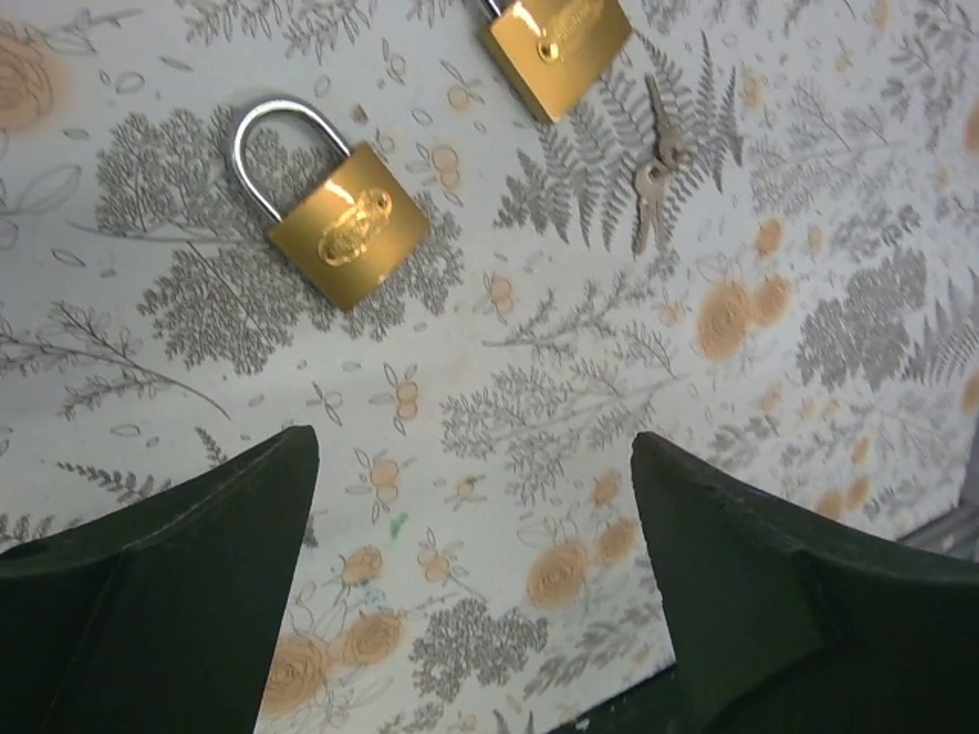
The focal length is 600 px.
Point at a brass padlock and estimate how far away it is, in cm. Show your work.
Position in the image: (358, 225)
Edges: (242, 112), (393, 269)
Span in the image = sqrt((393 - 242)^2 + (269 - 112)^2) = 218 px
Actual span ≈ 7.1 cm
Depth = focal length * actual span / span in the image = 600 * 7.1 / 218 = 19.5 cm
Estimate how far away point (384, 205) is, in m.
0.212
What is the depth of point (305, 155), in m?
0.211
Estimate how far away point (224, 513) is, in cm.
9.8
